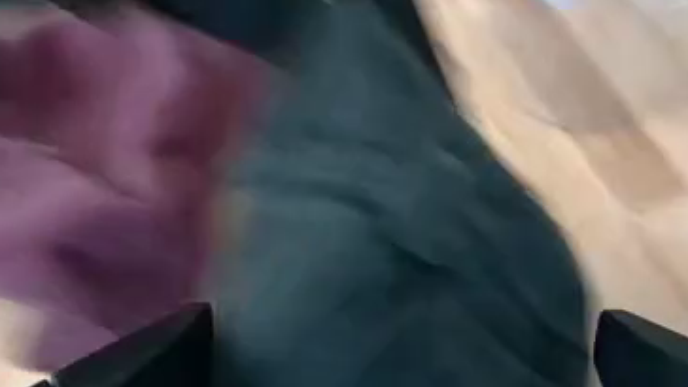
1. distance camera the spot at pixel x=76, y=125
33.8 cm
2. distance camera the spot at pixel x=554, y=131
35.8 cm
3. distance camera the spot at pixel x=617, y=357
9.6 cm
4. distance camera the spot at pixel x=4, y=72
35.5 cm
